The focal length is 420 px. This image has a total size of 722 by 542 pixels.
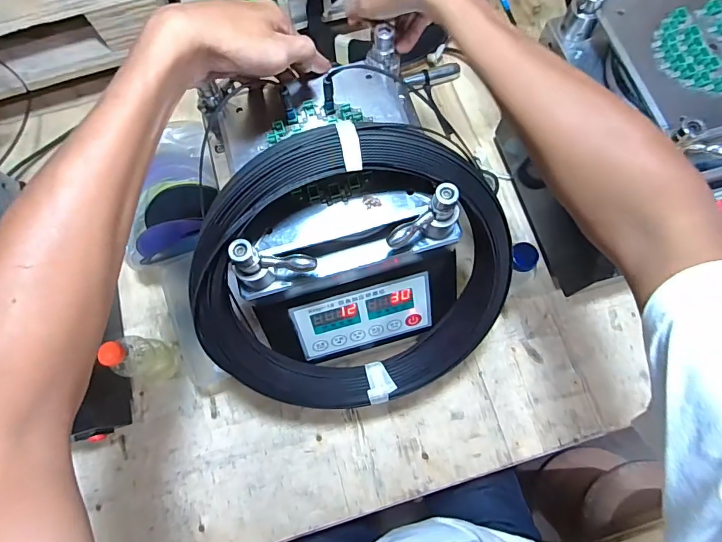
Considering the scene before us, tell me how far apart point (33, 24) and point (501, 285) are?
0.857 metres

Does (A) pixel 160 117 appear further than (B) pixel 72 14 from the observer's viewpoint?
No

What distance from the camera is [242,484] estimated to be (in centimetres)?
56.5

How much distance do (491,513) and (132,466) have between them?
50.2 centimetres

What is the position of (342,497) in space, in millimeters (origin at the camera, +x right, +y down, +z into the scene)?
(-24, 296, 558)

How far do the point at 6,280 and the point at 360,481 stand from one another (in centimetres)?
48.4

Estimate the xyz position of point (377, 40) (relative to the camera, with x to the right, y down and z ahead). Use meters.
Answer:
(0.016, -0.221, 0.407)

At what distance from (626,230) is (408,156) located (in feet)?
0.547

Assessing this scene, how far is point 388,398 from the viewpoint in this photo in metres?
0.482

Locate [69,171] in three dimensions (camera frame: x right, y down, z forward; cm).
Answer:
(-15.9, -5.4, 22.9)

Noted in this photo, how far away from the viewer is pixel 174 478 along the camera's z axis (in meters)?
0.565

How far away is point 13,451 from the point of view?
19.7 centimetres

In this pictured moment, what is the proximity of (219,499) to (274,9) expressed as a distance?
22.36 inches

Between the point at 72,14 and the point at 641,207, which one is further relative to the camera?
the point at 72,14

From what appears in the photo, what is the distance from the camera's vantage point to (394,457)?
1.878 feet

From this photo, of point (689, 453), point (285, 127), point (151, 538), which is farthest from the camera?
point (151, 538)

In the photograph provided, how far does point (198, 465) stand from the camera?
570 mm

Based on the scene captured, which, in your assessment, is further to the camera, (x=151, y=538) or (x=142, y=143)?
(x=151, y=538)

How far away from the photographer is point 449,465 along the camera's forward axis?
567mm

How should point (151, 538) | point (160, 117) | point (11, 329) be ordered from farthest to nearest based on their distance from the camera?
point (151, 538)
point (160, 117)
point (11, 329)

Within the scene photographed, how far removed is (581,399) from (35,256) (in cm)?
62.7

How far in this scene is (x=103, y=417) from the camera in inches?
21.50

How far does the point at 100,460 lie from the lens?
0.575 meters
